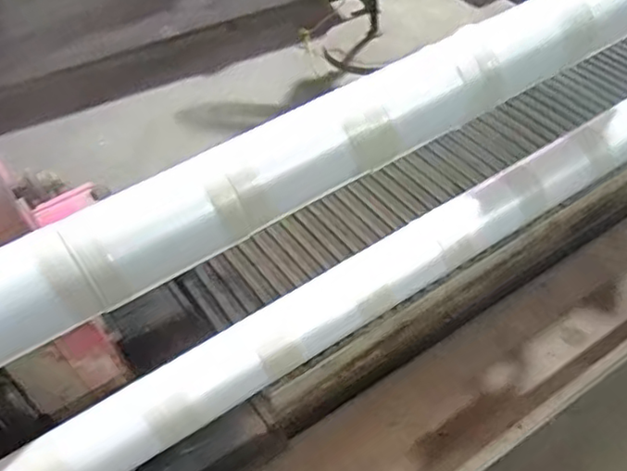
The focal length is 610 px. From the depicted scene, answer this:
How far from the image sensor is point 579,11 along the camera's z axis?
2.400 ft

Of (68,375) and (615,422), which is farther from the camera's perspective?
(615,422)

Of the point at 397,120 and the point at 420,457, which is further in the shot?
the point at 420,457

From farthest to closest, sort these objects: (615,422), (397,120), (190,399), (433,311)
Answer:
(615,422) → (433,311) → (190,399) → (397,120)

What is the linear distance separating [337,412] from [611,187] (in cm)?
89.6

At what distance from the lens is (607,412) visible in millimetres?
1434

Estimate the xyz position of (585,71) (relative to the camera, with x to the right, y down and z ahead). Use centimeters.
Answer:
(69.6, -40.5, 158.4)

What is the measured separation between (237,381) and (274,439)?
220 mm

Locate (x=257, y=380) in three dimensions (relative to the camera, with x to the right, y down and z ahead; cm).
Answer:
(-6.9, 18.3, 74.1)

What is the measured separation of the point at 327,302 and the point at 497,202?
31.1cm

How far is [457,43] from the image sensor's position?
0.69 meters

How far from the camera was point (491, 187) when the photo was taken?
0.91 meters

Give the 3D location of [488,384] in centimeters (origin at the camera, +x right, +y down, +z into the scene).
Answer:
(37.2, 31.9, 123.9)

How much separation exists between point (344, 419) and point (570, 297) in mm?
604

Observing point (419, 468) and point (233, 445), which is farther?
point (419, 468)

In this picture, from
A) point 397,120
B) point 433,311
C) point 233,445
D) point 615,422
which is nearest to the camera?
point 397,120

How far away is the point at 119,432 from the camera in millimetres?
693

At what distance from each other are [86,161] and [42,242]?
1819 mm

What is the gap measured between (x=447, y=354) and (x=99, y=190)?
2.543 ft

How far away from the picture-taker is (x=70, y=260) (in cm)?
52.2

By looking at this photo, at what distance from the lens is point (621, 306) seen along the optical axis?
4.403ft

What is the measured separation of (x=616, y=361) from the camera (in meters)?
1.06

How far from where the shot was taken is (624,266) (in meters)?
1.40
